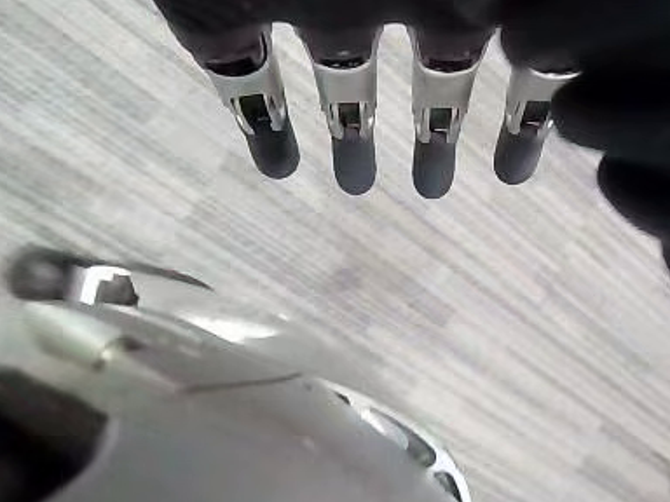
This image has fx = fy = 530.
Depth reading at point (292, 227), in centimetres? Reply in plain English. The scene depth at point (292, 227) is 63.5 cm.
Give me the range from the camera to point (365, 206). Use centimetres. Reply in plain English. From where the picture was taken, point (365, 206) is about 66.0 cm away.
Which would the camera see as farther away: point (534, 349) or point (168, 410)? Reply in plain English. Of point (534, 349) and point (168, 410), the one with the larger depth is point (534, 349).
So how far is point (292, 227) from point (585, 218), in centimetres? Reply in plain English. Point (292, 227) and point (585, 218) sit about 42.6 cm from each other.
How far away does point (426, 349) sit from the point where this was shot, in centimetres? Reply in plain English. Along the camera's viewing axis, point (426, 349) is 66.8 cm out.
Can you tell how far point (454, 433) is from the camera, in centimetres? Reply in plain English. Seen from the camera, point (454, 433) lies at a depth of 67.1 cm.
